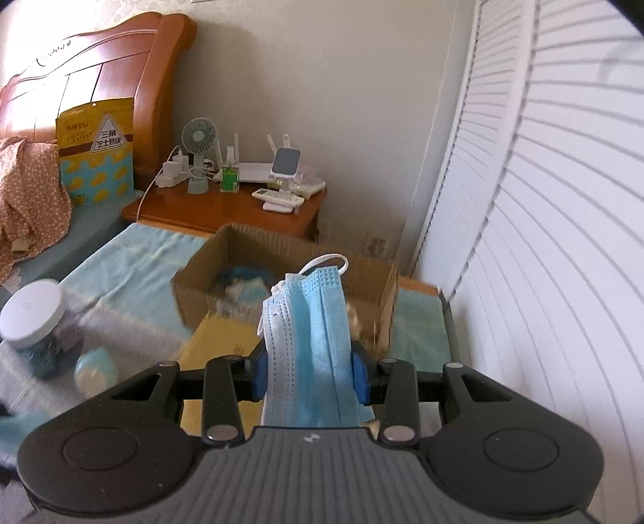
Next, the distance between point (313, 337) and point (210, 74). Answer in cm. 101.1 centimetres
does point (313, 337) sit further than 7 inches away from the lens no
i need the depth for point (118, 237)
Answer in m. 0.457 metres
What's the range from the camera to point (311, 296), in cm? 13.2 centimetres
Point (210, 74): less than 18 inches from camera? no
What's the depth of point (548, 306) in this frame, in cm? 19.0 centimetres
